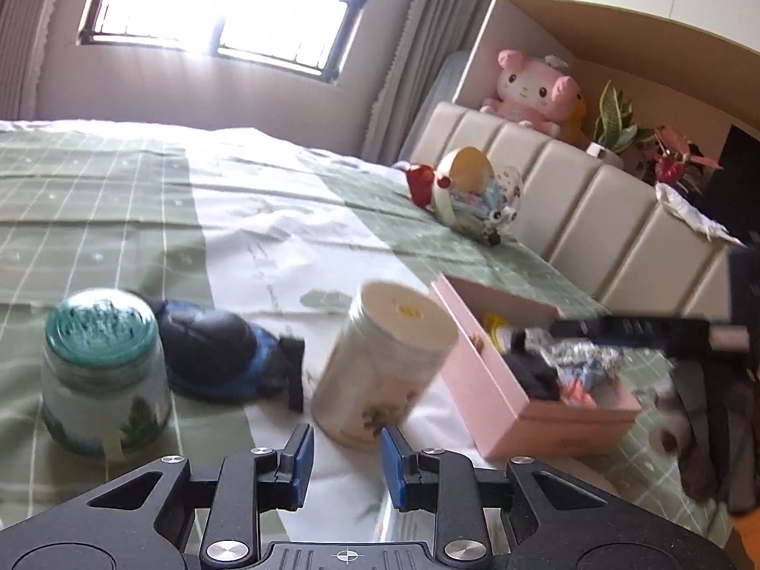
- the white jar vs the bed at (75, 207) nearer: white jar
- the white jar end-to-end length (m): 0.122
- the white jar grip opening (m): 0.067
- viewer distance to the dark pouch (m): 0.282
